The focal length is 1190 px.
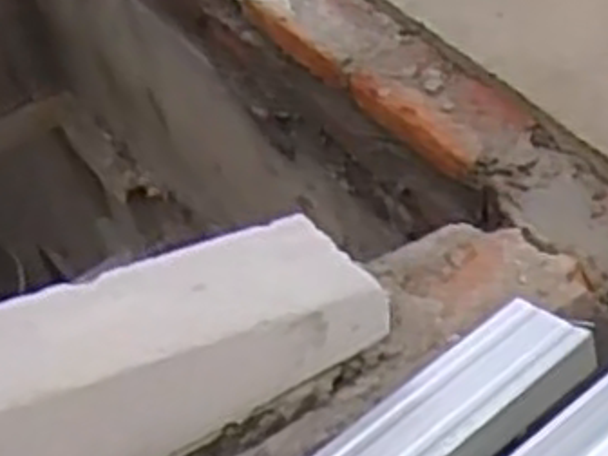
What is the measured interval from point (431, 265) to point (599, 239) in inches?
5.78

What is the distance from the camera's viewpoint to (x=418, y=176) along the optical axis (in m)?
1.17

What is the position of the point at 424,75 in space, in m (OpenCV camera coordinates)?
(0.116, -0.145, 1.152)

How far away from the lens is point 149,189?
2012mm

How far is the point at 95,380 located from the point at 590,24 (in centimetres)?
89.5

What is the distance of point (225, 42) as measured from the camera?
4.704 feet

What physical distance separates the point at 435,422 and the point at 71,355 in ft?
0.76

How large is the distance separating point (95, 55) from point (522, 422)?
1232 mm

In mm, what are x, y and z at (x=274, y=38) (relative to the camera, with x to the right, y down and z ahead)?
(-26, -195, 1297)

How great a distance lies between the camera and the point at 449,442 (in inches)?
30.40

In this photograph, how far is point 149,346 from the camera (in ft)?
2.53

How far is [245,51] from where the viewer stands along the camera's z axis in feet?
4.58

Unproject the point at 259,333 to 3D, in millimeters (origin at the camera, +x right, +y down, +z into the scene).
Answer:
(-27, 69, 787)

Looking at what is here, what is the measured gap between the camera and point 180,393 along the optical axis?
0.79 metres

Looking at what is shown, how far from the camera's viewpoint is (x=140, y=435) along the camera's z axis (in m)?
0.80

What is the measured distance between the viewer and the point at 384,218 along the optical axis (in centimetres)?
129.3
